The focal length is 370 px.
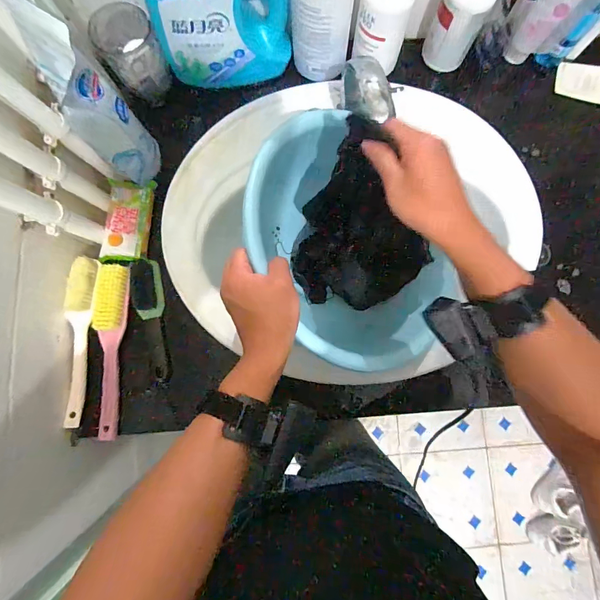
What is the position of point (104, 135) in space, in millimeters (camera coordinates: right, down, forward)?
(-218, -186, 425)

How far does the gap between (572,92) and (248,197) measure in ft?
1.908

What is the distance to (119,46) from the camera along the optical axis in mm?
528

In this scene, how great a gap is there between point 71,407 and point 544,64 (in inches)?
33.85

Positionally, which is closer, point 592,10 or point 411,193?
point 411,193

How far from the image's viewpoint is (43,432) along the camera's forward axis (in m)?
0.484

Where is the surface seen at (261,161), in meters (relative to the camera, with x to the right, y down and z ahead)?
(-0.040, -0.149, 0.394)

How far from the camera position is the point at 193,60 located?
19.72 inches

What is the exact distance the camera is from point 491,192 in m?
0.559

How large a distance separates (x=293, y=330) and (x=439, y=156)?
0.208 metres

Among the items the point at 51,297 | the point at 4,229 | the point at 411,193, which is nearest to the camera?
the point at 411,193

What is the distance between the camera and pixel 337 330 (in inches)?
21.17

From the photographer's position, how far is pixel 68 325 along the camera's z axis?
0.511m

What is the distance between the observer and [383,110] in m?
0.411

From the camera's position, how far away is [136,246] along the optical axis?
524 mm

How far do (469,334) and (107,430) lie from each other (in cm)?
46.1

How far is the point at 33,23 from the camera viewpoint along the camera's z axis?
0.332 meters

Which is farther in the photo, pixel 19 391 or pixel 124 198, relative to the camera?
pixel 124 198

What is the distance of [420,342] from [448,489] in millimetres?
1024

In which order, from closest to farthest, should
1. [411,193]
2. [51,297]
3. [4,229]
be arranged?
[411,193], [4,229], [51,297]

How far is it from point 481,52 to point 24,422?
0.813m

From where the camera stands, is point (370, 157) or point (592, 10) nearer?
point (370, 157)

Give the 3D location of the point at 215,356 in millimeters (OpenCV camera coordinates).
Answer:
(-114, 77, 531)
